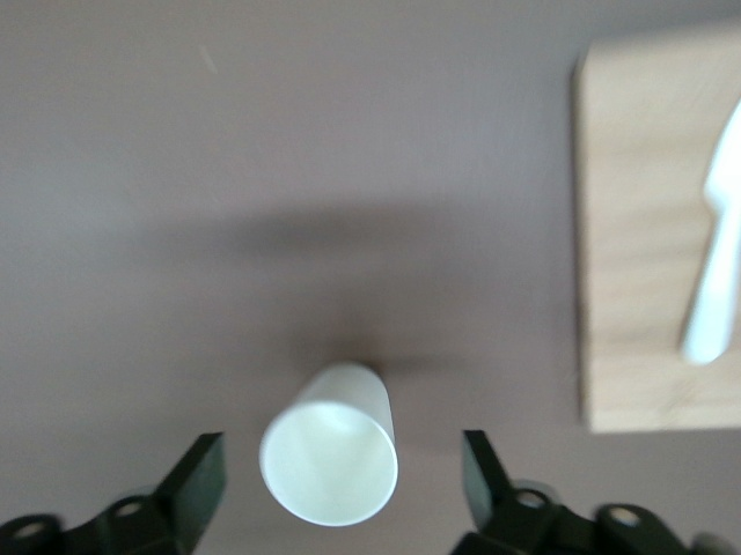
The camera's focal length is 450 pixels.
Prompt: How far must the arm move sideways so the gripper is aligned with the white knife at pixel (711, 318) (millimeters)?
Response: right by 231 mm

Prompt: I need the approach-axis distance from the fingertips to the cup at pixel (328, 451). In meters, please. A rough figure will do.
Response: 0.13 m

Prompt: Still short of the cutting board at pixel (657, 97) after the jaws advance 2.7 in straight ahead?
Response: yes

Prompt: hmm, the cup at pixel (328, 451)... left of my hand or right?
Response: left

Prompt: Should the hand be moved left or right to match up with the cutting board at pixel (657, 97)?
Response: right

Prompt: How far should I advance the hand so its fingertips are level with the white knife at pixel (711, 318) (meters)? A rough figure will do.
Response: 0.12 m

